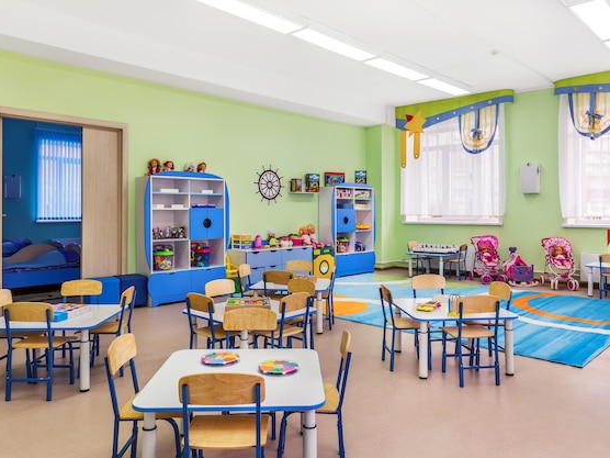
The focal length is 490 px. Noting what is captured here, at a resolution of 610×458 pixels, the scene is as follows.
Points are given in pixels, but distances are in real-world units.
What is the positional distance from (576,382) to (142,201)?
20.6 ft

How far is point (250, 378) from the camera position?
86.4 inches

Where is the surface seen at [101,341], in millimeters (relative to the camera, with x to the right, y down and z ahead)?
(-2396, 1317, 5743)

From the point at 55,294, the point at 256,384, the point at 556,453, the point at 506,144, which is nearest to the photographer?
the point at 256,384

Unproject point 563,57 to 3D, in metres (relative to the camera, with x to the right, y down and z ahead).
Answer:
(4.20, -2.78, 7.96)

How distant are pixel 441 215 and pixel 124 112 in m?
7.08

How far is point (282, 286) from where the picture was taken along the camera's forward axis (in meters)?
5.66

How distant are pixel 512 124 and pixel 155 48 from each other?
7128 mm

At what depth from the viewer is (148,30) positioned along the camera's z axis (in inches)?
266

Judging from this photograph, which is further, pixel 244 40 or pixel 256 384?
pixel 244 40

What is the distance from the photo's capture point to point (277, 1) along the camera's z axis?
572 cm

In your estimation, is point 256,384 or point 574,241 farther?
point 574,241

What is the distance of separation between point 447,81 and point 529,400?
6648 millimetres

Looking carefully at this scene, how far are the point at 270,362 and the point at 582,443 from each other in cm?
216

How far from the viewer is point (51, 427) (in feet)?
11.3

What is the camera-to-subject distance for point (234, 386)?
2.20 m

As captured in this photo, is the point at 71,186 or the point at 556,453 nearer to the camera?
the point at 556,453

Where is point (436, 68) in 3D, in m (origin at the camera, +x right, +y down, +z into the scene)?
(2.29, -2.79, 8.53)

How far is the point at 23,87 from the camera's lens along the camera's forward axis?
21.8 ft

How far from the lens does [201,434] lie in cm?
239

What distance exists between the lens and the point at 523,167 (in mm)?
9825

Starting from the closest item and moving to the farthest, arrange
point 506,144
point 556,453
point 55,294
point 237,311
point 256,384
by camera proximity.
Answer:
point 256,384, point 556,453, point 237,311, point 55,294, point 506,144

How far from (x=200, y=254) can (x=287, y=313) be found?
4.45 m
